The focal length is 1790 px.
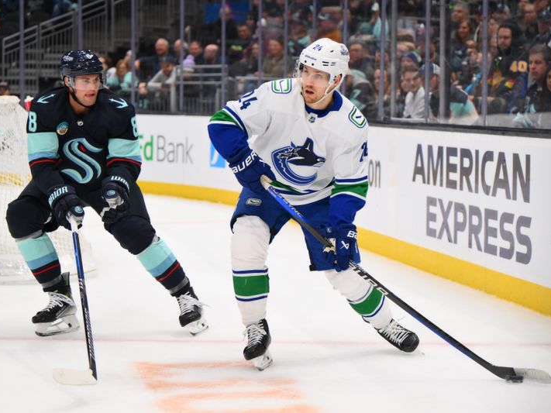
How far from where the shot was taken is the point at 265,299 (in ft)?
19.9

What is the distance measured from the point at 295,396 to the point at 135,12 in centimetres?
1241

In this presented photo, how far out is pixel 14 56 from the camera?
1833 centimetres

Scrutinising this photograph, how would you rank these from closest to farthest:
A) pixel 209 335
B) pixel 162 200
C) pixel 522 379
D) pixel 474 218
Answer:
pixel 522 379 < pixel 209 335 < pixel 474 218 < pixel 162 200

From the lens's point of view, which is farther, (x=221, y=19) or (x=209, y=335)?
(x=221, y=19)

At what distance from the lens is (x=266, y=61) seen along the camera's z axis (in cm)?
1540

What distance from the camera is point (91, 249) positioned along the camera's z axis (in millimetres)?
9450

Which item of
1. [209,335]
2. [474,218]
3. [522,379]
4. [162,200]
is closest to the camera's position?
[522,379]

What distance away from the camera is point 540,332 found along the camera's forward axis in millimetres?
7065

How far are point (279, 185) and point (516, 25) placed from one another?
11.3 feet

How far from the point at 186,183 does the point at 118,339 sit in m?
9.39

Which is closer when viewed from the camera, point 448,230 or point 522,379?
point 522,379

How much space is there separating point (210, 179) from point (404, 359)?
9.54 meters

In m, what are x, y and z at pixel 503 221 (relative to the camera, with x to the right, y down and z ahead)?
(1.03, 0.07, 8.06)

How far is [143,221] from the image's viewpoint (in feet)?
22.4

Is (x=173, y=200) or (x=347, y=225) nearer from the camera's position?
(x=347, y=225)

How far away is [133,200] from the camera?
6853 millimetres

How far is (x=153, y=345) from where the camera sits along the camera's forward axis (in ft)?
21.6

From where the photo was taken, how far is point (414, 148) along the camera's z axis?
9.87m

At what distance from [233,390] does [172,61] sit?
1175 cm

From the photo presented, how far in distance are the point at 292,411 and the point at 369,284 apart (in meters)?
1.18

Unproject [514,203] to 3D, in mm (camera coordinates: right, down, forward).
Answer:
(1056, -14, 7893)

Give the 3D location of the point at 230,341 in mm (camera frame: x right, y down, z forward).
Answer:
(-169, 507, 6734)
